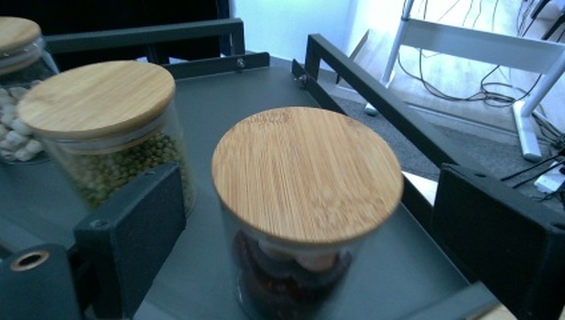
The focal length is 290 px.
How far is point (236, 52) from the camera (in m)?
0.33
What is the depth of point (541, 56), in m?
1.39
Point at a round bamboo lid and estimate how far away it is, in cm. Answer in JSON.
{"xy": [307, 175], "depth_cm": 9.8}
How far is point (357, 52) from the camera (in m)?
2.05
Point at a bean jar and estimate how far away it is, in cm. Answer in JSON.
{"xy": [28, 66], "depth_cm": 18.7}
